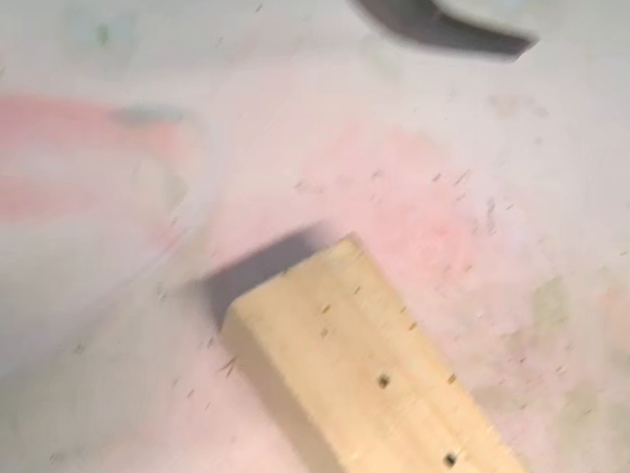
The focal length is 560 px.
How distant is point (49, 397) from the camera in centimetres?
26.6

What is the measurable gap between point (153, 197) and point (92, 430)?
122 mm

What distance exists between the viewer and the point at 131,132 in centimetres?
34.4

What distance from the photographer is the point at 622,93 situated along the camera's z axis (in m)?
0.500

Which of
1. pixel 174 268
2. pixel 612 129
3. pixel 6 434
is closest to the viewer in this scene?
pixel 6 434

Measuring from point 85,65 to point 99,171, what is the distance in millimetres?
69

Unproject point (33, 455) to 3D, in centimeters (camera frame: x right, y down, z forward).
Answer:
(-12.1, 9.1, 25.3)

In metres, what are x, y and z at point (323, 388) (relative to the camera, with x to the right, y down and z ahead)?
(0.005, 0.068, 0.258)

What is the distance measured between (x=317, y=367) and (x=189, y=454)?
0.073m

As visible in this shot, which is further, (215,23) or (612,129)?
(612,129)

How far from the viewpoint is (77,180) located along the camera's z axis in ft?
1.054

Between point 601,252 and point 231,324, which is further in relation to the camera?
point 601,252

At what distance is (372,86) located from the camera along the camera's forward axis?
413 millimetres

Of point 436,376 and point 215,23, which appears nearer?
point 436,376

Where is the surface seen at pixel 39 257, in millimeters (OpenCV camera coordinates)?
(-134, 13, 297)

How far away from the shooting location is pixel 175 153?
1.132 feet

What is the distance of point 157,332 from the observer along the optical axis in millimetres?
293

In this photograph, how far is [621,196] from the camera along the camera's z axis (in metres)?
0.436

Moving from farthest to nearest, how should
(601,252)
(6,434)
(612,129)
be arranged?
(612,129), (601,252), (6,434)

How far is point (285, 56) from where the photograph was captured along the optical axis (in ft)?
1.326

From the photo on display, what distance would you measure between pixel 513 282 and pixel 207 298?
200mm

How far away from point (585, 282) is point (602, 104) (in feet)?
0.590

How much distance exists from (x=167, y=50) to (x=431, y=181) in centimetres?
18.5
